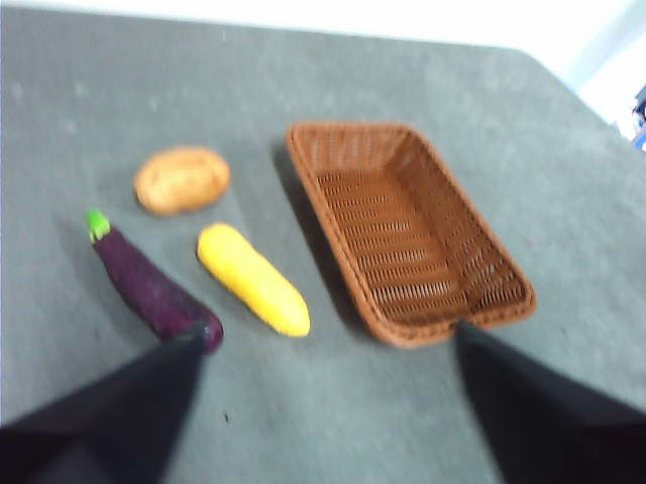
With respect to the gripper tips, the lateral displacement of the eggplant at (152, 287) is 14.3 centimeters to the left.
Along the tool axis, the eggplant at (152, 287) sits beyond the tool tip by 21.9 centimeters.
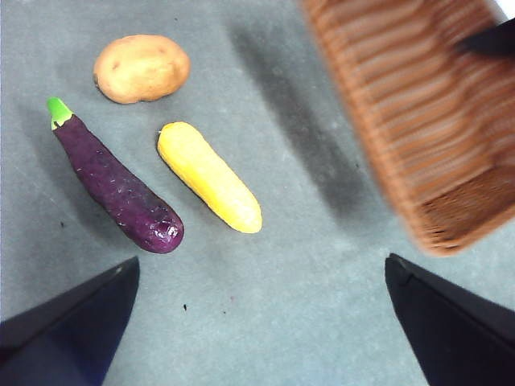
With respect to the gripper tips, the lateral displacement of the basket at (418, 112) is 16.3 centimeters to the right.
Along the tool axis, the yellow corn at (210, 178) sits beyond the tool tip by 20.8 centimeters.
